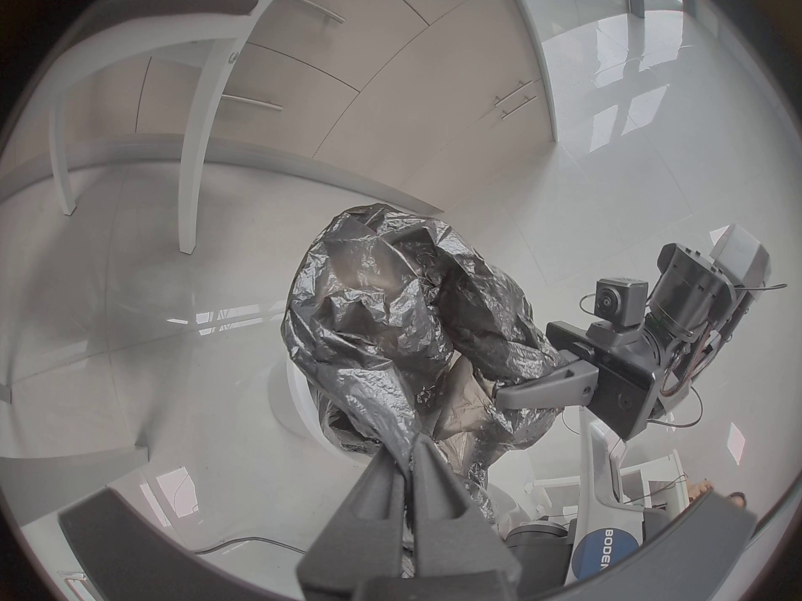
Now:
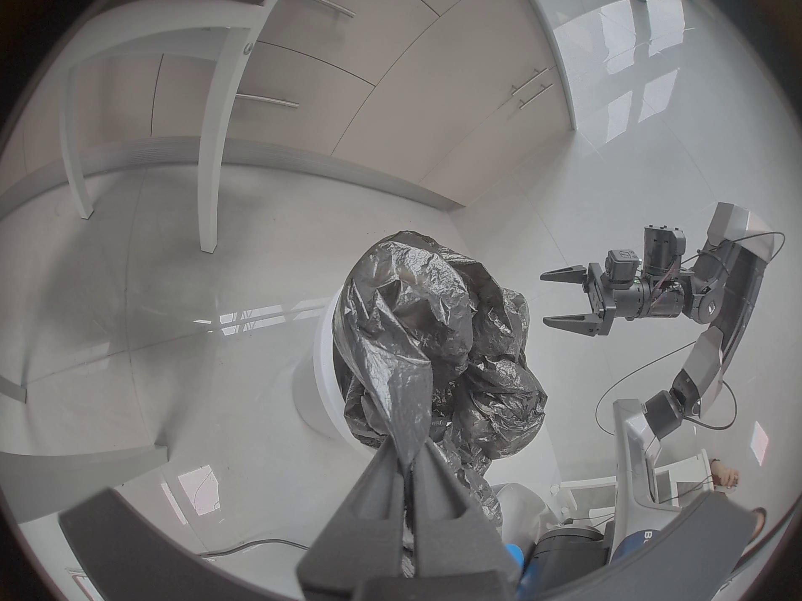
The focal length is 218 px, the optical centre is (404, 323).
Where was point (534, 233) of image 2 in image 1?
[509, 240]
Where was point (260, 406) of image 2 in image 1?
[236, 406]
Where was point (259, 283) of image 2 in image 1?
[236, 284]
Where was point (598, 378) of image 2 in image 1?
hidden
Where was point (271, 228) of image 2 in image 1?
[250, 229]
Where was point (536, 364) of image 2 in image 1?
hidden
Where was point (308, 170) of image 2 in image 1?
[289, 171]
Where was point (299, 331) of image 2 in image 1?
[275, 333]
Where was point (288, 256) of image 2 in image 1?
[266, 258]
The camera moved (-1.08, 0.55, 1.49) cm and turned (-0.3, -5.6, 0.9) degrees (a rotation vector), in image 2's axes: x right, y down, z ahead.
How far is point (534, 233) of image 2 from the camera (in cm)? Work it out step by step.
In image 1: (509, 240)
Lens distortion: too large to triangulate
Estimated depth ~ 87.6 cm
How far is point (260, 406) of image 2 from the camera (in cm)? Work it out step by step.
In image 1: (236, 406)
Lens distortion: too large to triangulate
Estimated depth ~ 30.6 cm
